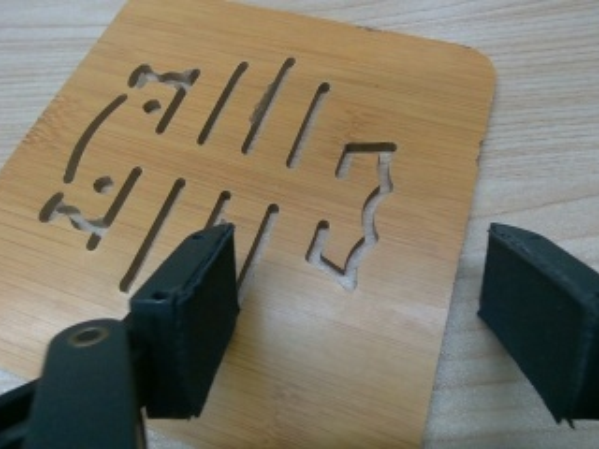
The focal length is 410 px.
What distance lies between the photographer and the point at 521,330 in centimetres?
7.5

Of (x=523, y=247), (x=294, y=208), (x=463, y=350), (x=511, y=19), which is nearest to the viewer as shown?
(x=523, y=247)

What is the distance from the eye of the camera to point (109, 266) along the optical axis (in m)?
0.117

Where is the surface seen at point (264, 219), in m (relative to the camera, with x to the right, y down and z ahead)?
(-0.010, -0.001, 0.119)

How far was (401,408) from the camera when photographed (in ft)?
0.306

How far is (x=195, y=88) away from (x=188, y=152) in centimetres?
2.6

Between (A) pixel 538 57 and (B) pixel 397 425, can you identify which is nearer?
(B) pixel 397 425

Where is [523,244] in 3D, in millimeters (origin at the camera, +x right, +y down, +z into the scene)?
(44, 4, 77)

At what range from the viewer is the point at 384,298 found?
0.344ft

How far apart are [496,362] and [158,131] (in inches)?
4.77

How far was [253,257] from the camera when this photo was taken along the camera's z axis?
115mm

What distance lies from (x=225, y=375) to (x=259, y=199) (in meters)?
0.049

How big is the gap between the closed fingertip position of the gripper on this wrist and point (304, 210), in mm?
20

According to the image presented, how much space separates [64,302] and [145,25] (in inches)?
4.12

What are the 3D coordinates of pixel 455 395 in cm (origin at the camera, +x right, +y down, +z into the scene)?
(3.7, 4.1, 9.4)

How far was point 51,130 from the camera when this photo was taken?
0.140 m

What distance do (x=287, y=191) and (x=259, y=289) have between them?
30 mm

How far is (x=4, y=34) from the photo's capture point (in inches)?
6.48

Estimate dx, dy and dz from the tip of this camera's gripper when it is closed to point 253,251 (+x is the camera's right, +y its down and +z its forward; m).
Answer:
(-0.029, -0.001, 0.004)

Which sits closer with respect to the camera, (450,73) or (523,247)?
(523,247)

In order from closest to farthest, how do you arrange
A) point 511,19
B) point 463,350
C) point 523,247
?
1. point 523,247
2. point 463,350
3. point 511,19

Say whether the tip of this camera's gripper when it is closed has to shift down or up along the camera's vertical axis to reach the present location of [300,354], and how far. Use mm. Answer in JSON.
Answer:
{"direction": "down", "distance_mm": 24}

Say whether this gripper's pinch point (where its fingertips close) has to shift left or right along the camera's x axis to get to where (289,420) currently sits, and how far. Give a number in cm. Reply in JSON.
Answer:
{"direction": "left", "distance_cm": 1.8}

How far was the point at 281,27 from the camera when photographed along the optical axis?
14.8 cm

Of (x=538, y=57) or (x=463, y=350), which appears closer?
(x=463, y=350)

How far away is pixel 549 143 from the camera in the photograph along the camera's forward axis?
120 mm

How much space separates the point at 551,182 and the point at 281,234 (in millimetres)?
80
